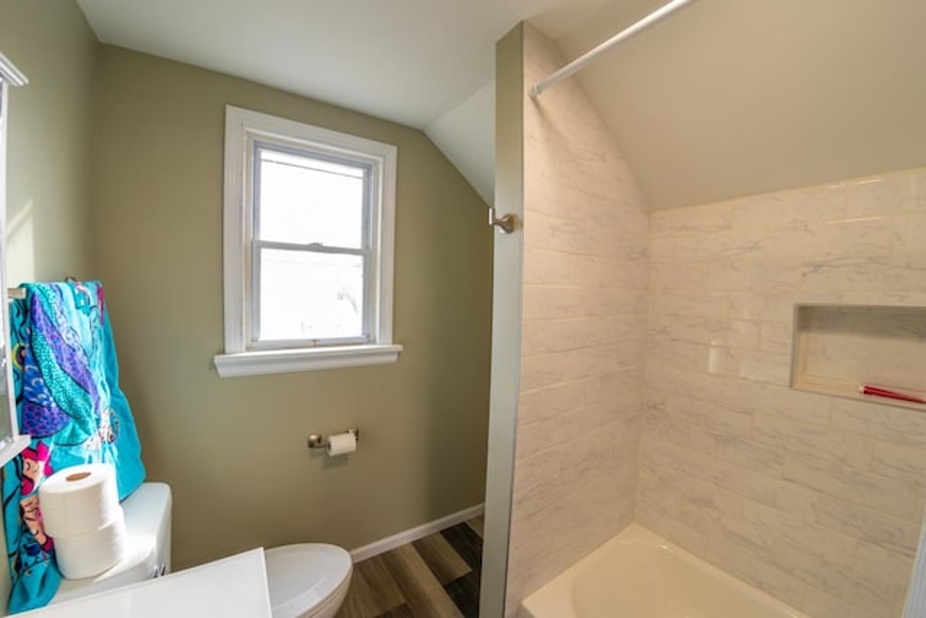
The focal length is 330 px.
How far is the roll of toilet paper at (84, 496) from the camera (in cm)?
73.6
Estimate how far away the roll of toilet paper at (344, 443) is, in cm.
163.9
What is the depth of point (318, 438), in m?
1.63
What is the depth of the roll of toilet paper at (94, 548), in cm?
75.7
